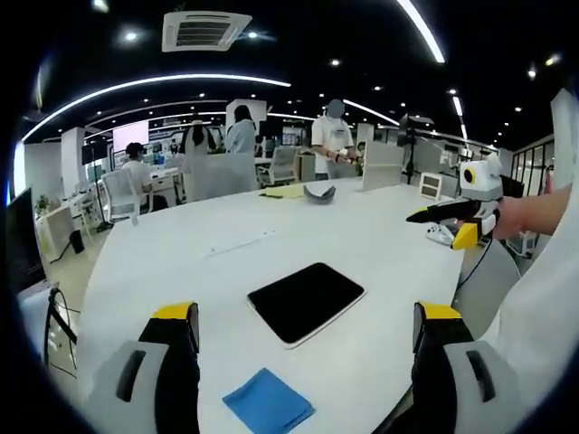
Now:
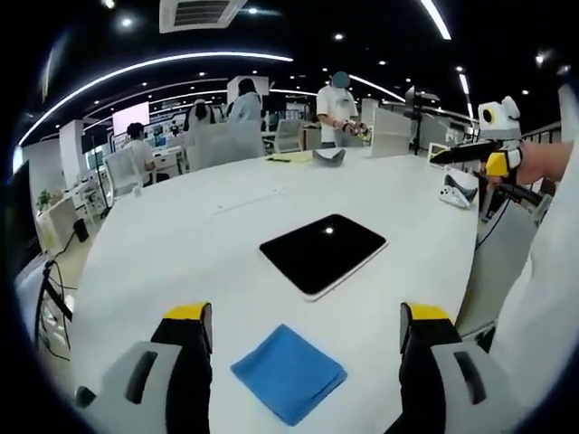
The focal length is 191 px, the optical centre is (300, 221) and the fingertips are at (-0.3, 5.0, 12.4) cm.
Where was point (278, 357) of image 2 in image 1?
[260, 393]
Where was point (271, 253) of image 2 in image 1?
[258, 303]
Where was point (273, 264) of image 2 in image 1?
[258, 313]
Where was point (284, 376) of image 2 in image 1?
[264, 408]
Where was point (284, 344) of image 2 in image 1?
[265, 384]
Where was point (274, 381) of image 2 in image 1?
[256, 411]
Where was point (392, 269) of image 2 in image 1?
[367, 318]
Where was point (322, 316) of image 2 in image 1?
[299, 362]
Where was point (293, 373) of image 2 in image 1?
[271, 407]
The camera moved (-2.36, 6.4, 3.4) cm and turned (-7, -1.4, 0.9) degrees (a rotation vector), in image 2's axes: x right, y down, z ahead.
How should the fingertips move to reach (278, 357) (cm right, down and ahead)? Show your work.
Same point in image 1: (260, 393)
Lens distortion: too large to triangulate
Depth ≈ 17.5 cm
Right of the camera ≈ -2.5 cm
Down from the camera ≈ 15.5 cm
From the fingertips = (right, down, depth) − fingertips = (-2.5, 15.5, 17.5) − (-0.3, 5.0, 12.4) = (-2.2, 10.5, 5.1) cm
Between the fingers? no
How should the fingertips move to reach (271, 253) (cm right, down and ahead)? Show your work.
Same point in image 1: (258, 303)
Lens distortion: too large to triangulate
Depth ≈ 35.1 cm
Right of the camera ≈ -5.3 cm
Down from the camera ≈ 6.1 cm
From the fingertips = (right, down, depth) − fingertips = (-5.3, 6.1, 35.1) − (-0.3, 5.0, 12.4) = (-5.0, 1.1, 22.7) cm
Between the fingers? no
